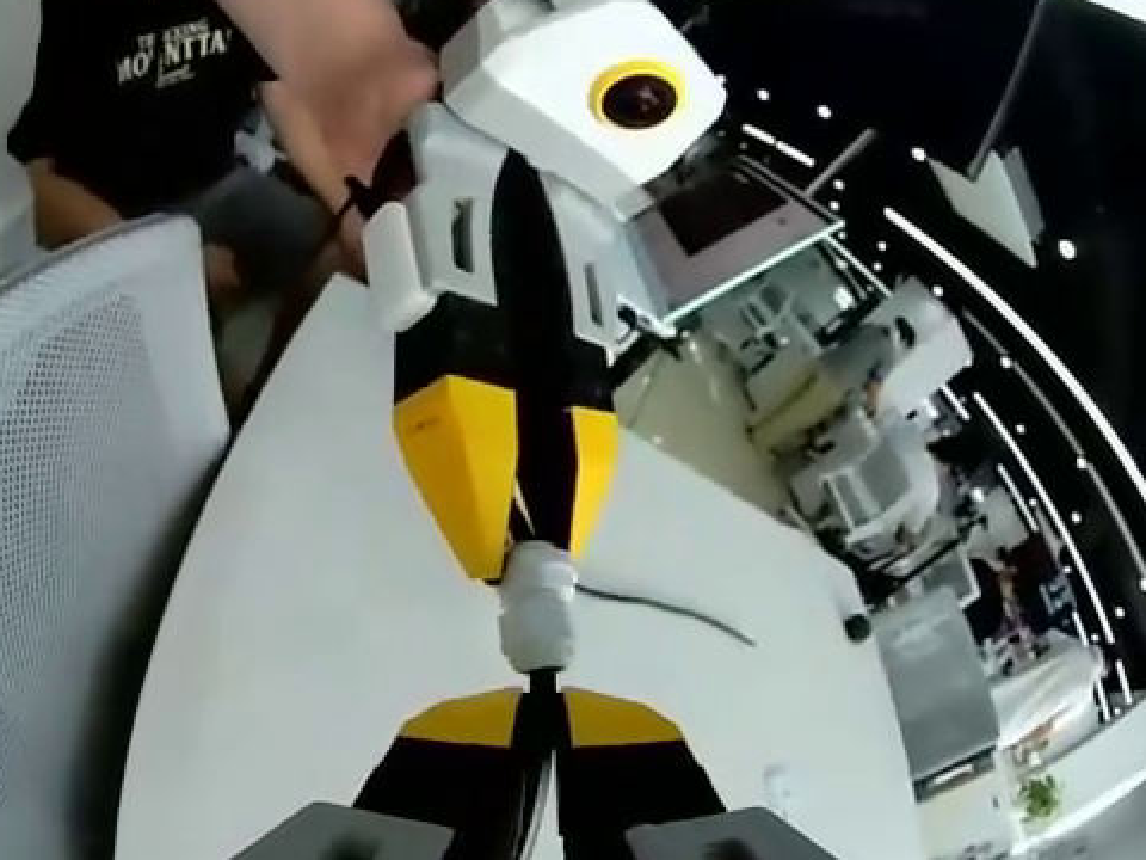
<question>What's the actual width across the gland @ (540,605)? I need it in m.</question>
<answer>0.017</answer>
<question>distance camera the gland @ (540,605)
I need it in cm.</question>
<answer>11.6</answer>
